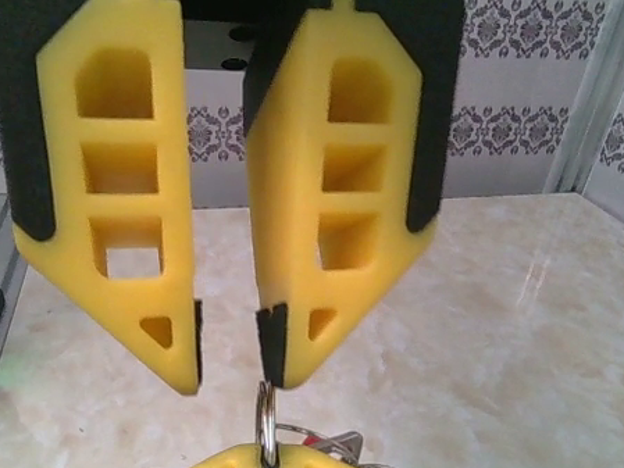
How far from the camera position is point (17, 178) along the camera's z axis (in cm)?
7.4

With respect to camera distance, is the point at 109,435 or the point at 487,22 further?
the point at 487,22

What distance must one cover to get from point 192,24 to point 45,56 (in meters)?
0.050

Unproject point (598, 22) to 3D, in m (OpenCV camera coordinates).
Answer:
(0.366, -0.270, 0.746)

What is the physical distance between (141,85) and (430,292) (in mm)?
486

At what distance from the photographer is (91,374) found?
0.397 meters

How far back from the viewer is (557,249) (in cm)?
64.2

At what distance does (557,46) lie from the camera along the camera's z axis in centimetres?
74.8

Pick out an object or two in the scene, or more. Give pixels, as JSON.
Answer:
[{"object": "keyring", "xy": [267, 408]}]

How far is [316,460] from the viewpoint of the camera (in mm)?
82

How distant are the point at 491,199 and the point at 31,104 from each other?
0.734 metres

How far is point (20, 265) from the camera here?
0.513 meters

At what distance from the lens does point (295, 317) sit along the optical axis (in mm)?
91

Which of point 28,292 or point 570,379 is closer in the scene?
point 570,379

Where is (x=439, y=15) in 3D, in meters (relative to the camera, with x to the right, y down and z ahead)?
(0.019, -0.033, 0.087)

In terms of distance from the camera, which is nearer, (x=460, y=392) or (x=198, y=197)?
(x=460, y=392)

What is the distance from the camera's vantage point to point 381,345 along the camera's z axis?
0.464 meters

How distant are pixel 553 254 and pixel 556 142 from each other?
10.24 inches
